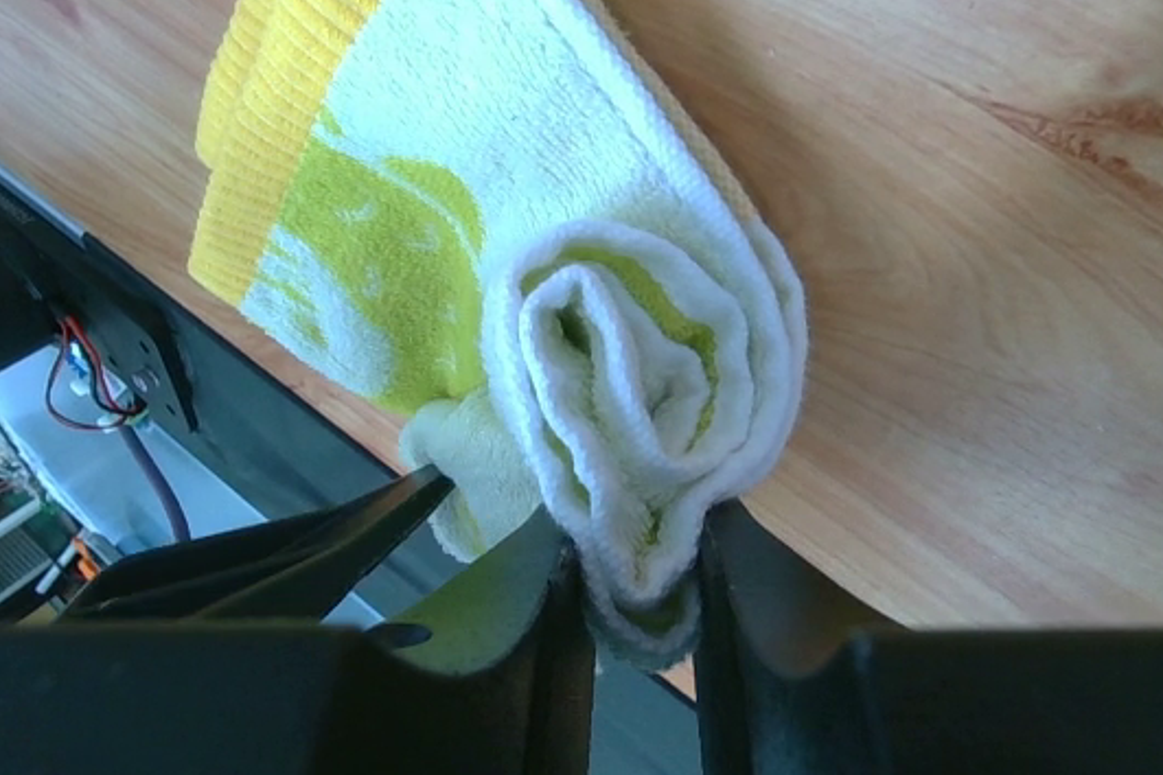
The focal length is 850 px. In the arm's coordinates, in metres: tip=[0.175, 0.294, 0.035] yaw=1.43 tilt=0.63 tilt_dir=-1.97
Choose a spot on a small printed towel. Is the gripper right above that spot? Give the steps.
Small printed towel: at (469, 209)
Going straight down, the gripper lands at: (712, 402)
Offset right in the picture ≈ -0.038 m
Offset up in the picture ≈ 0.039 m
Picture right, in the arm's axes = (cos(yaw), sin(yaw)) = (cos(1.43), sin(1.43)) = (0.140, 0.990)
Picture up, in the arm's axes = (-sin(yaw), cos(yaw)) = (-0.990, 0.140)
Move = offset right · picture right + offset up · picture up = -0.038 · (0.140, 0.990) + 0.039 · (-0.990, 0.140) = (-0.044, -0.032) m
Target = tip + move = (0.175, 0.294) + (-0.044, -0.032) = (0.131, 0.262) m
Distance to move = √((-0.044)² + (-0.032)²) = 0.054 m
Lined up (within 0.02 m)? 0.054 ≥ 0.02, so no
